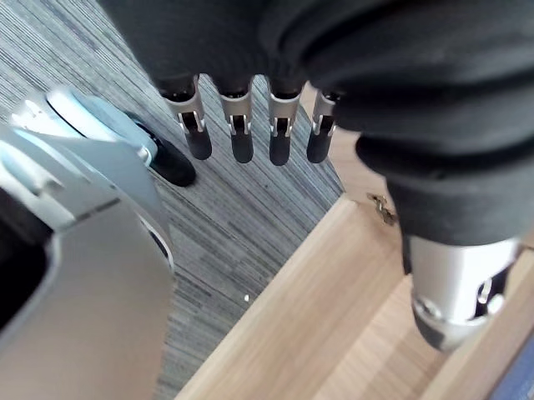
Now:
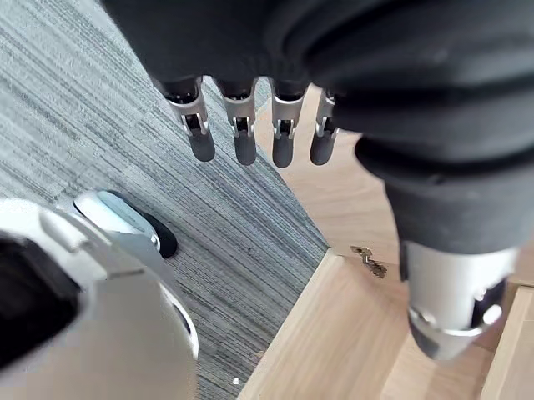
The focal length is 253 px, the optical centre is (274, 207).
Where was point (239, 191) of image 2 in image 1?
[261, 125]
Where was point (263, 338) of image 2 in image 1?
[272, 267]
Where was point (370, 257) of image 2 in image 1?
[384, 206]
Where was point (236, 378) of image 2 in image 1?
[247, 296]
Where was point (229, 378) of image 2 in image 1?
[241, 295]
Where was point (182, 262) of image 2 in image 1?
[202, 192]
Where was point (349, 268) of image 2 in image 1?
[360, 214]
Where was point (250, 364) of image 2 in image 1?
[260, 286]
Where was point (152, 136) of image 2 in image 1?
hidden
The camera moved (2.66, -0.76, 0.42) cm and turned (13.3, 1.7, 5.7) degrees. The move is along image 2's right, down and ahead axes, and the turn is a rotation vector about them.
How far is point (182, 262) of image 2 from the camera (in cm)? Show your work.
In image 1: (202, 192)
Lens distortion: small
Corrected for the turn = (202, 192) rotated by (-13.3, -1.7, -5.7) degrees = (194, 259)
Shift in x = 194 - 182 = 12 px
Pixels from centre = 194 - 274 = -80 px
Depth = (focal length × move right - pixels from centre × move ahead) / shift = (253 × 2.66 - (-80) × 0.42) / 12 = (672.98 - (-33.6)) / 12 = 706.58 / 12 = 58.9 cm
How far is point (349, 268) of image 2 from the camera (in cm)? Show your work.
In image 1: (360, 214)
Lens distortion: small
Corrected for the turn = (360, 214) rotated by (-13.3, -1.7, -5.7) degrees = (357, 265)
Shift in x = 357 - 349 = 8 px, too small to triangulate
Estimated depth ≈ 70.8 cm
